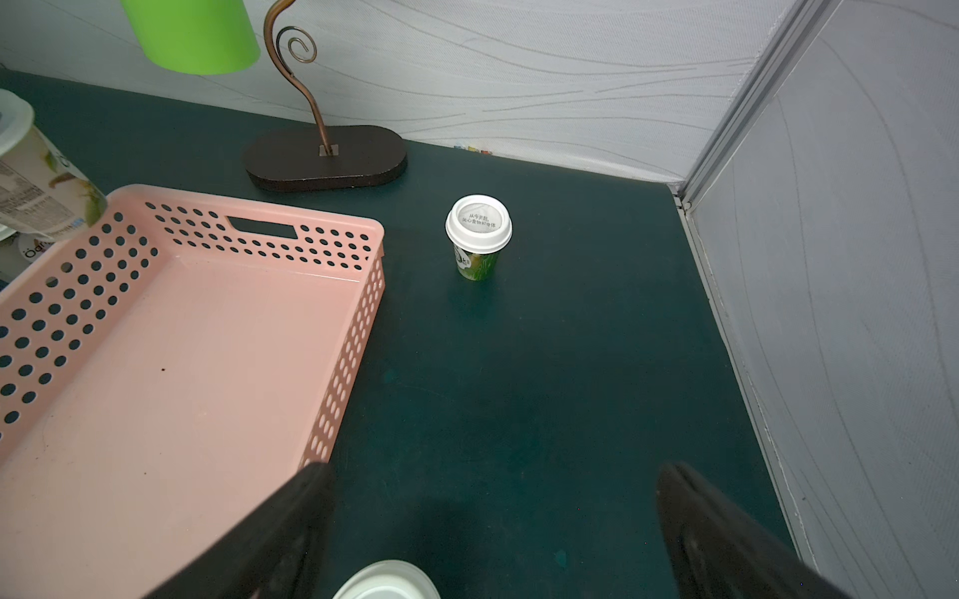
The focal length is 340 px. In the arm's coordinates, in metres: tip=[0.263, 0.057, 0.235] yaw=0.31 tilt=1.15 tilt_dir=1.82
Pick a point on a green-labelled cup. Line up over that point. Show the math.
Green-labelled cup: at (477, 219)
Where the gripper would land: (454, 548)
Offset right in the picture ≈ 0.002 m
Offset up in the picture ≈ 0.278 m
Picture right, in the arm's axes = (cos(yaw), sin(yaw)) = (cos(0.31), sin(0.31)) = (0.952, 0.305)
Picture up, in the arm's axes = (-sin(yaw), cos(yaw)) = (-0.305, 0.952)
Move = offset right · picture right + offset up · picture up = 0.002 · (0.952, 0.305) + 0.278 · (-0.305, 0.952) = (-0.083, 0.265) m
Target = tip + move = (0.263, 0.057) + (-0.083, 0.265) = (0.180, 0.322) m
Length of the move = √((-0.083)² + 0.265²) = 0.278 m
Lined up before moving (within 0.02 m)? 0.278 ≥ 0.02, so no
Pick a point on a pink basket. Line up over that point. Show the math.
Pink basket: at (185, 331)
Where the gripper would land: (454, 548)
Offset right in the picture ≈ -0.280 m
Offset up in the picture ≈ 0.159 m
Picture right, in the arm's axes = (cos(yaw), sin(yaw)) = (cos(0.31), sin(0.31)) = (0.952, 0.305)
Picture up, in the arm's axes = (-sin(yaw), cos(yaw)) = (-0.305, 0.952)
Move = offset right · picture right + offset up · picture up = -0.280 · (0.952, 0.305) + 0.159 · (-0.305, 0.952) = (-0.315, 0.066) m
Target = tip + move = (0.263, 0.057) + (-0.315, 0.066) = (-0.052, 0.123) m
Length of the move = √((-0.315)² + 0.066²) = 0.322 m
Lined up before moving (within 0.02 m)? 0.322 ≥ 0.02, so no
